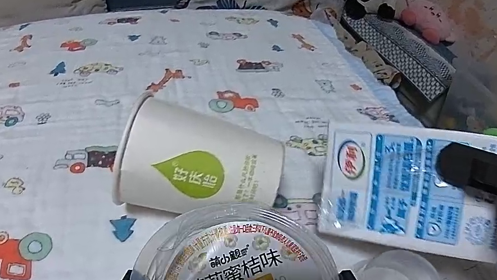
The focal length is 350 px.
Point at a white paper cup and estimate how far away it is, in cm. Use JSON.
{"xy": [180, 159], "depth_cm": 16.9}
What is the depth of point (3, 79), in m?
0.30
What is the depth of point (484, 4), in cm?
82.6
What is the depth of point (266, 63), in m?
0.38
